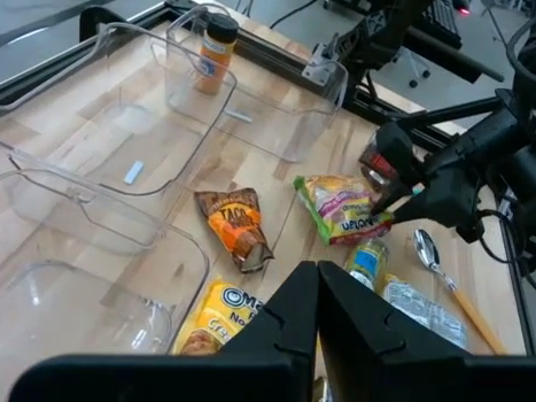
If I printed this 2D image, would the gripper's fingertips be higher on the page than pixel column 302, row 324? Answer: yes
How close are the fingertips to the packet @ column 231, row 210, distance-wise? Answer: 348 millimetres
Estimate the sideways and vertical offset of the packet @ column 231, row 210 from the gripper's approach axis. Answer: 76 millimetres left; 99 millimetres down
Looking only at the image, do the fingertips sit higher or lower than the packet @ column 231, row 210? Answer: lower
